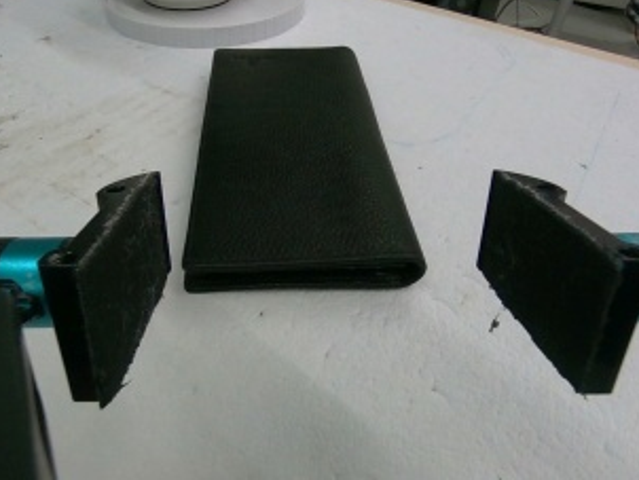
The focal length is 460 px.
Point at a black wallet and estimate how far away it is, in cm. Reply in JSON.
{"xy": [301, 225], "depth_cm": 18.6}
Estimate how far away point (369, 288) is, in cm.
18.4
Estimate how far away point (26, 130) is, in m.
0.257
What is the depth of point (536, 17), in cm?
196.0
